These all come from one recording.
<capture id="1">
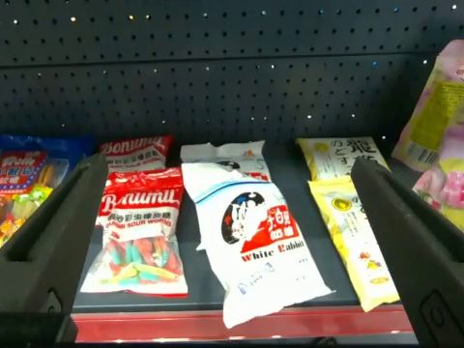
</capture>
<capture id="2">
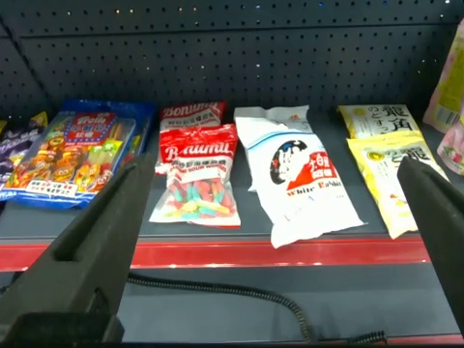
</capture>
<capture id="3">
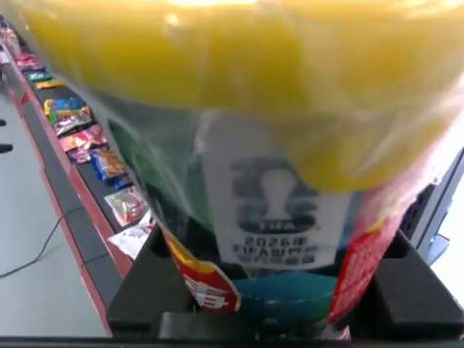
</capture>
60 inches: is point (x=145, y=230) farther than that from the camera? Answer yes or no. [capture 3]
no
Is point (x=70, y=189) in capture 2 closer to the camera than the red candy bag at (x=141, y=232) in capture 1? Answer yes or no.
no
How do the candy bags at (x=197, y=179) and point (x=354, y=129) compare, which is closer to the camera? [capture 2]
the candy bags at (x=197, y=179)
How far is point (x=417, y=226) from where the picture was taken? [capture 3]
19.8 inches
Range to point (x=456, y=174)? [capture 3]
18.5 inches
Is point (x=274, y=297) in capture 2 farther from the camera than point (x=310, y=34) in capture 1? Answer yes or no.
yes
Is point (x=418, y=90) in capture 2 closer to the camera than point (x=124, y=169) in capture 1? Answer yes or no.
no
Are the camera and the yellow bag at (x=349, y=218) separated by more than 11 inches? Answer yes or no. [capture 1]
yes
